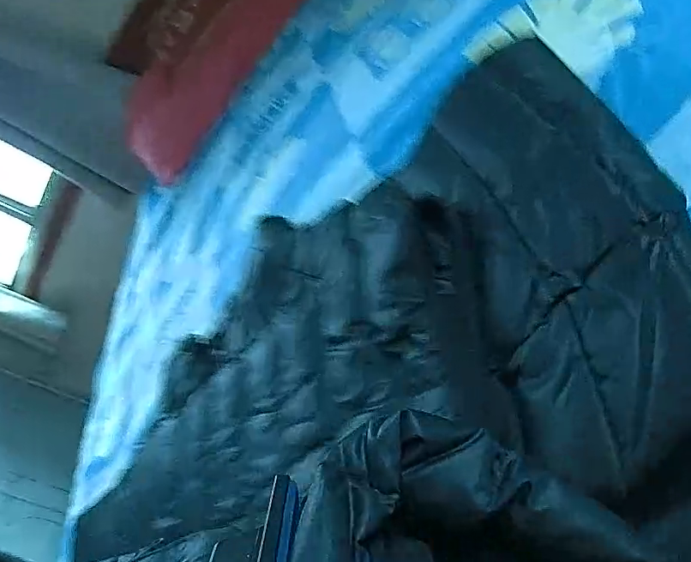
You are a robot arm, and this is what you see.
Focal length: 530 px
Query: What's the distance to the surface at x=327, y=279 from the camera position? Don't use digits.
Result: twenty-seven centimetres
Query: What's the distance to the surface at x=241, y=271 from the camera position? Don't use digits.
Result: fifty-two centimetres
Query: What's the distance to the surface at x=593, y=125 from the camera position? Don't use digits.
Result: eighteen centimetres
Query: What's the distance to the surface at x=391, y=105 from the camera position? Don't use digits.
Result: forty centimetres
